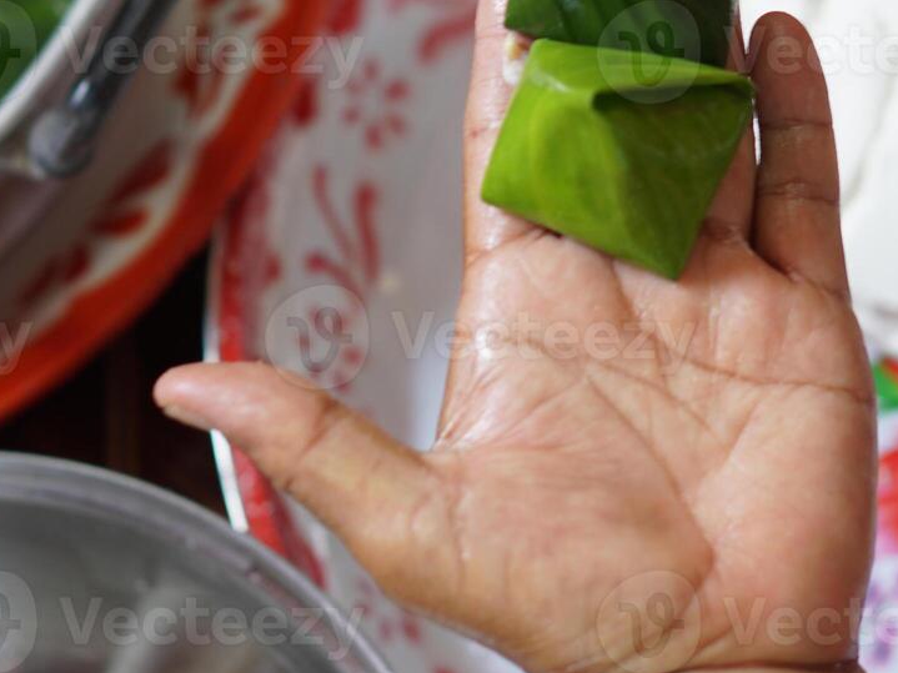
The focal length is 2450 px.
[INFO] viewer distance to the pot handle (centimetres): 57
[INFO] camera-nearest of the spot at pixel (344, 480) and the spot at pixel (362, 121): spot at pixel (344, 480)
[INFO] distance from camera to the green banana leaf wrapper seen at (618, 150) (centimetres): 51
